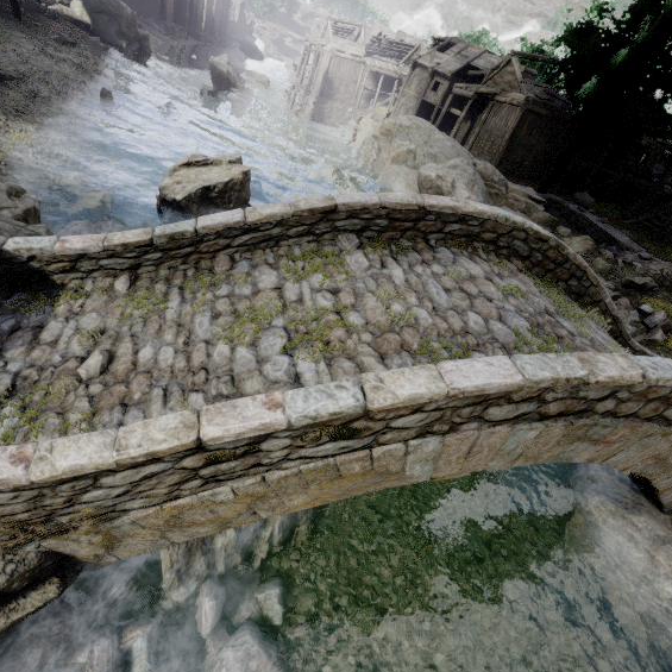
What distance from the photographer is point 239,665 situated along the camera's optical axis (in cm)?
469

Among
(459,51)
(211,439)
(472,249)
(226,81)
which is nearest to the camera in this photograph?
(211,439)

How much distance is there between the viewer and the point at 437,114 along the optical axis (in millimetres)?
46716

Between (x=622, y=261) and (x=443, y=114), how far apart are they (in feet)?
91.9

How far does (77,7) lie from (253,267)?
42.1m

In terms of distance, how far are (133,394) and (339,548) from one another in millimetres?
4551

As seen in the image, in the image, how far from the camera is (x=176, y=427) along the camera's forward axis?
3195mm

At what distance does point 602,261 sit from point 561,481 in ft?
41.8

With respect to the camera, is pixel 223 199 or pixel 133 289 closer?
pixel 133 289

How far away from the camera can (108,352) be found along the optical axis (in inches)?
188

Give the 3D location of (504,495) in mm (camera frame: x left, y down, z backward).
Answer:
(-3743, 3550, -8678)

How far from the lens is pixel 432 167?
21584 millimetres

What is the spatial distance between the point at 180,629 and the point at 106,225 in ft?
32.1

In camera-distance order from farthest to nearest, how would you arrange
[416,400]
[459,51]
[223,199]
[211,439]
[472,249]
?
[459,51]
[223,199]
[472,249]
[416,400]
[211,439]

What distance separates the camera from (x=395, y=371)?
3480 millimetres

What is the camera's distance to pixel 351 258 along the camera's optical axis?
5.87 m

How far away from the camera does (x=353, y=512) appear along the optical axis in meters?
7.30

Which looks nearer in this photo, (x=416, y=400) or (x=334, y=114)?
(x=416, y=400)

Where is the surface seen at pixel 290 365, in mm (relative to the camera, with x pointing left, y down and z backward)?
(542, 346, -4455)

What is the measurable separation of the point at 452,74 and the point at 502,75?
24.6ft

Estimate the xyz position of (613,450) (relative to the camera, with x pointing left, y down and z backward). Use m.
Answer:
(-3.53, 1.46, -5.05)

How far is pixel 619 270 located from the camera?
18.0m

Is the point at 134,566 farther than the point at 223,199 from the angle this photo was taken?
No
